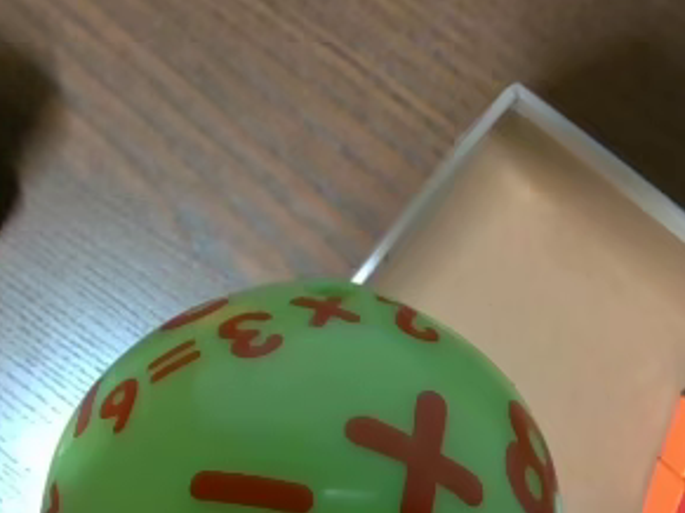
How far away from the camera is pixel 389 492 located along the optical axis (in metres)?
0.069

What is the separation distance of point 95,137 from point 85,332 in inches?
2.92

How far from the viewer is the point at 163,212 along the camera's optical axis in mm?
284

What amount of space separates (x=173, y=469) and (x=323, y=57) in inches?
8.91

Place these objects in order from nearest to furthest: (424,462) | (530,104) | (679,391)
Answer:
1. (424,462)
2. (530,104)
3. (679,391)

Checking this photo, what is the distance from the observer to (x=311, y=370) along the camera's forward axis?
0.076m

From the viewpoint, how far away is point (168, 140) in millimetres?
282

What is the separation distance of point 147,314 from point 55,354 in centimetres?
4.1

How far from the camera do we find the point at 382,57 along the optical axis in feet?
0.908

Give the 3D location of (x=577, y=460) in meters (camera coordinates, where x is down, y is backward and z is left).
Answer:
(0.074, -0.278, -0.085)

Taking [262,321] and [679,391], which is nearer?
[262,321]

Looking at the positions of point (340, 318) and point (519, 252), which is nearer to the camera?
point (340, 318)

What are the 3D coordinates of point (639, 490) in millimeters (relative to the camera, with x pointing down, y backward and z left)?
(85, -277, -107)

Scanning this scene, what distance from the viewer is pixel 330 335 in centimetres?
8.1

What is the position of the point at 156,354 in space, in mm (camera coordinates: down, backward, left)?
(11, -84, 21)

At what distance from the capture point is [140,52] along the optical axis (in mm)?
281

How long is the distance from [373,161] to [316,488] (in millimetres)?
218

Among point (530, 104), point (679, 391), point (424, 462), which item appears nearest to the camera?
point (424, 462)

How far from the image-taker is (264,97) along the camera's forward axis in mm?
280

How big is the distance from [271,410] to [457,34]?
0.227 meters

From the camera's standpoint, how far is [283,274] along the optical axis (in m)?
0.283

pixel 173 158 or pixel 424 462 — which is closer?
pixel 424 462

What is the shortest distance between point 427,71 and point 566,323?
10.2 cm
